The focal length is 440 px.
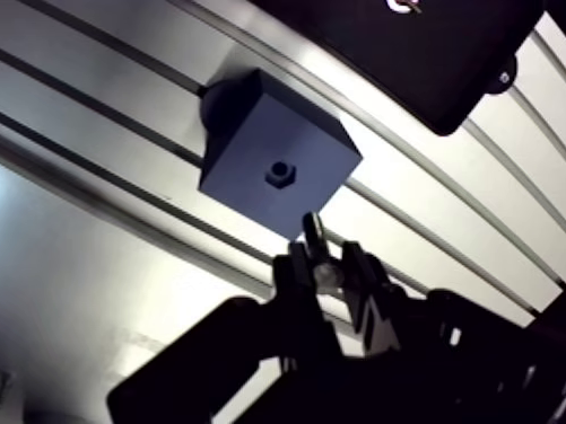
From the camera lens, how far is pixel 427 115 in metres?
0.322

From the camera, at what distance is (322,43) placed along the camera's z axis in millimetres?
273

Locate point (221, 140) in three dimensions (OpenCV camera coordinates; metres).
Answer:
(-0.038, -0.045, 0.267)

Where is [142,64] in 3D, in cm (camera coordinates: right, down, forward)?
(-9.9, -10.6, 28.7)

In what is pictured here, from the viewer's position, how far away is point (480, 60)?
301 millimetres

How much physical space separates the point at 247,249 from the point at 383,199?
0.126 meters

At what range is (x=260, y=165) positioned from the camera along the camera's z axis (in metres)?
0.258

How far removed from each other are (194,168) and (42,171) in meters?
0.131

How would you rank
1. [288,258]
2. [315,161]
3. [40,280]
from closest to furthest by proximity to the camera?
[288,258] < [315,161] < [40,280]

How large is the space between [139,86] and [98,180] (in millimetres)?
89

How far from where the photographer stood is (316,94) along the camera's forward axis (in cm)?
31.0

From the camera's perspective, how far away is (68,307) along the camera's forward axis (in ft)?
1.260

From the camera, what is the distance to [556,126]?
33.6 centimetres

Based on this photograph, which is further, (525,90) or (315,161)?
(525,90)

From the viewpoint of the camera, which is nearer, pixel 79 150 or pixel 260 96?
pixel 260 96

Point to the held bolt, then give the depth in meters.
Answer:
(313, 231), 0.190 meters

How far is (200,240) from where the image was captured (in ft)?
1.210

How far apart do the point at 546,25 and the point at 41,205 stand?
44.9 centimetres
